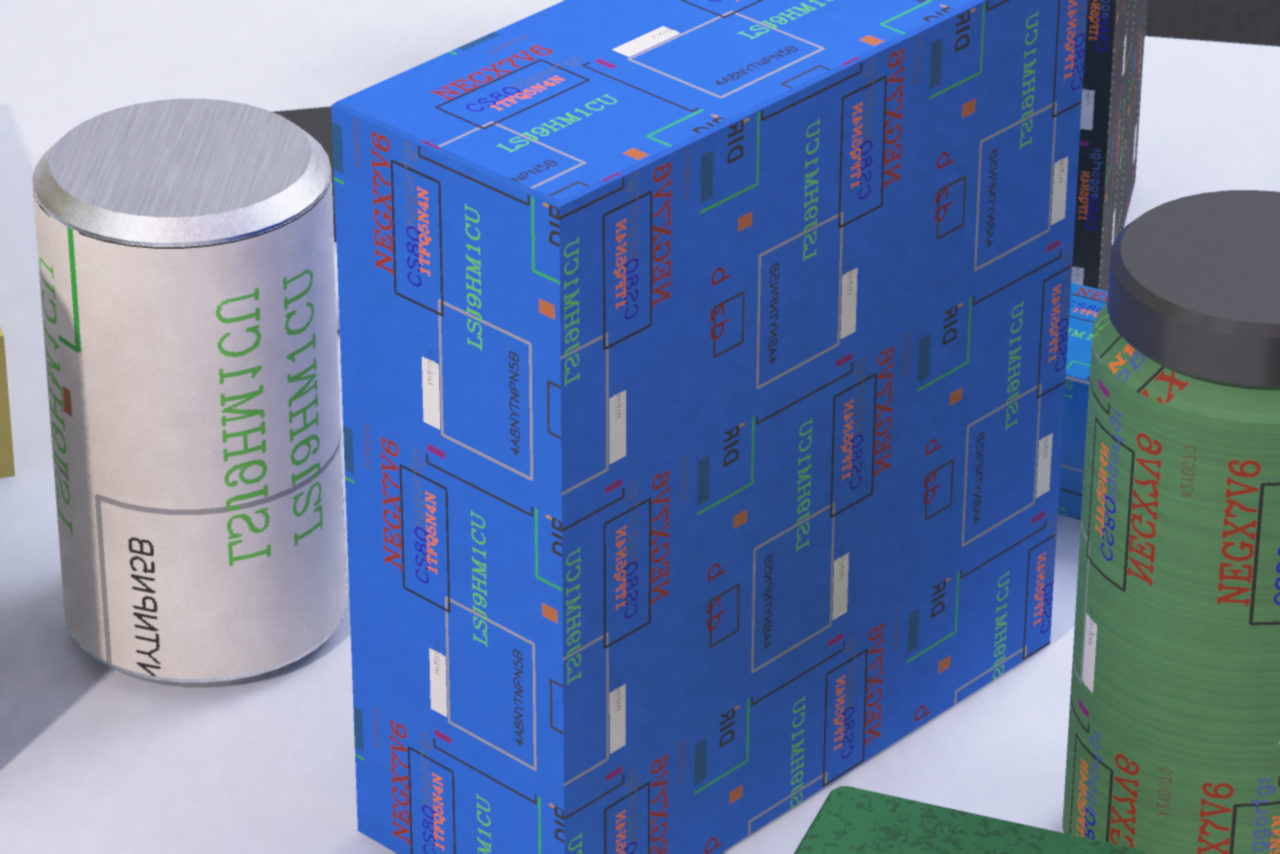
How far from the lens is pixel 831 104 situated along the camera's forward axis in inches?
35.86

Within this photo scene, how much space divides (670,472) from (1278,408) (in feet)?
0.405

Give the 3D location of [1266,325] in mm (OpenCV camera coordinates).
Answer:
(123, -20, 881)

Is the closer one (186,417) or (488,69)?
(488,69)

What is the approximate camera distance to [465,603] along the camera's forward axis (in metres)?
0.926

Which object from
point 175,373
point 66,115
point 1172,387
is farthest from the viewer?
point 66,115

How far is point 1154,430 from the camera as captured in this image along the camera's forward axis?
898 millimetres

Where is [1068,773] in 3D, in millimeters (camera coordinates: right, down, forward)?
(92, 74, 966)

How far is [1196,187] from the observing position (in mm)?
1250

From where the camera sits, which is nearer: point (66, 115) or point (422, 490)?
point (422, 490)

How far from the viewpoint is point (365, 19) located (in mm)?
1342

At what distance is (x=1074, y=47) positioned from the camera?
3.178 feet

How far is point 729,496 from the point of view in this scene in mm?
933

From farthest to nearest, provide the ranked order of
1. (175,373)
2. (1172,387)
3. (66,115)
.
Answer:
1. (66,115)
2. (175,373)
3. (1172,387)

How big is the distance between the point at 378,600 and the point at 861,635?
11.2 cm

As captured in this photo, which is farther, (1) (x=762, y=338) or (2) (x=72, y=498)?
(2) (x=72, y=498)

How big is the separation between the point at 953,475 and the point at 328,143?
1.039 feet

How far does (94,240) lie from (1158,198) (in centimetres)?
37.5

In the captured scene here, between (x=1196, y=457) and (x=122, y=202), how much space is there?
9.63 inches

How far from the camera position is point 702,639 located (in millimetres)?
944

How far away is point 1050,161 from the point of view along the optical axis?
0.977 meters

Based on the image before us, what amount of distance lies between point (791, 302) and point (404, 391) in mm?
82

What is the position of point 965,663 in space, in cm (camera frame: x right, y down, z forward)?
(7.4, 5.4, 102.5)
